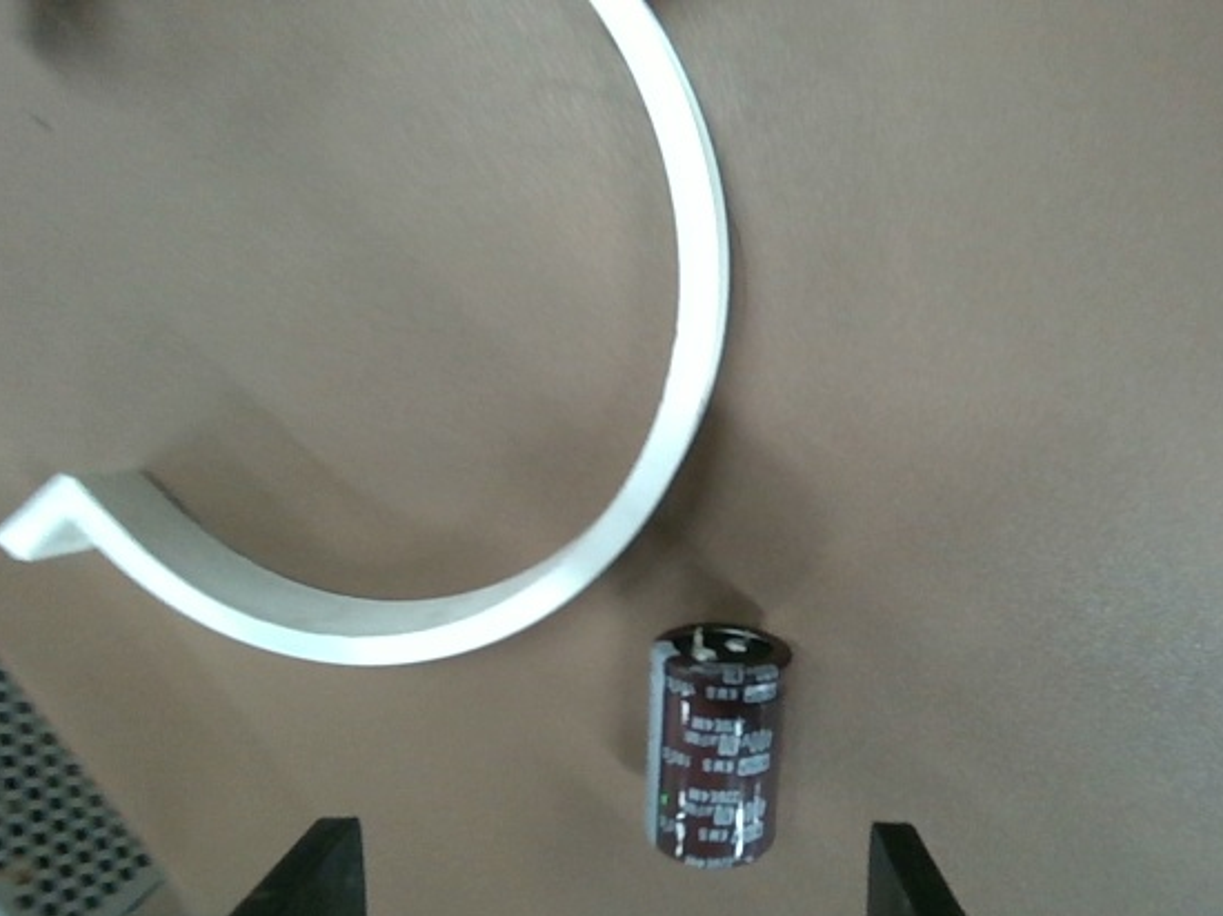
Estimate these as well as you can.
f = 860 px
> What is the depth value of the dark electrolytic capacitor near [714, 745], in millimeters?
180 mm
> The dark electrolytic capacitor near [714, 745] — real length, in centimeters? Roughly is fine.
5 cm
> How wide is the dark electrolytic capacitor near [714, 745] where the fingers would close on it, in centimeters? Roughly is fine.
3 cm
